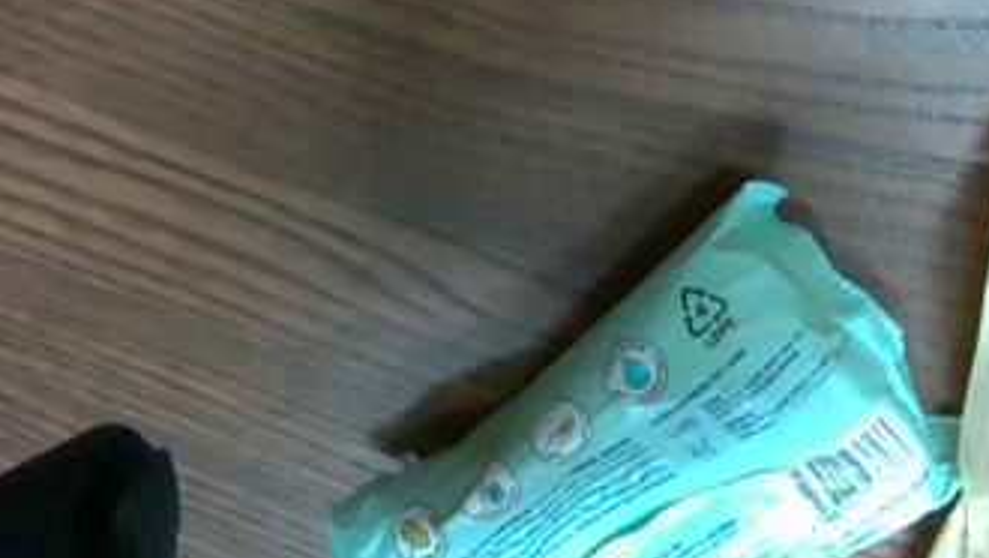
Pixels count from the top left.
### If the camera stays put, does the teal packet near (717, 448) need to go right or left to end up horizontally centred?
left

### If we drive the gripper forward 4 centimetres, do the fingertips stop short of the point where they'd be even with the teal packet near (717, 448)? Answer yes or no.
yes

